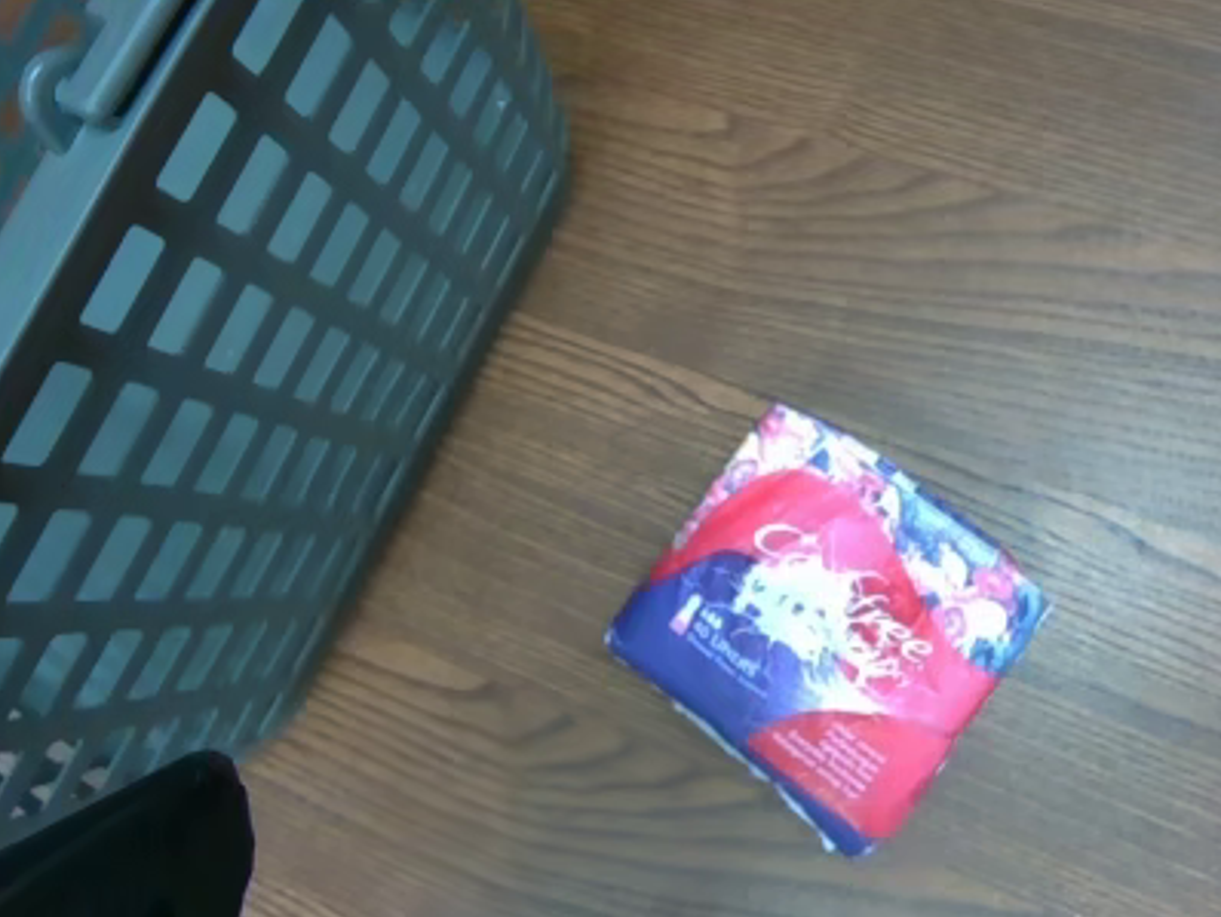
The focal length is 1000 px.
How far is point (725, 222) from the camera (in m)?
0.47
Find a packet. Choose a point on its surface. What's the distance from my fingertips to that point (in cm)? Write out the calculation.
Where the fingertips would meet: pixel (741, 812), depth ≈ 9.5 cm
Packet: pixel (835, 621), depth ≈ 36.9 cm
Ahead = object depth - fingertip depth = 36.9 - 9.5 = 27.4 cm
Right of the fingertips ≈ 3.2 cm
Down from the fingertips ≈ 2.6 cm
Straight-line distance = √(ahead² + right² + down²) = √(27.4² + 3.2² + 2.6²) = 27.7 cm
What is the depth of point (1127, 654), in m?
0.41
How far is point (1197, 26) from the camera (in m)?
0.45
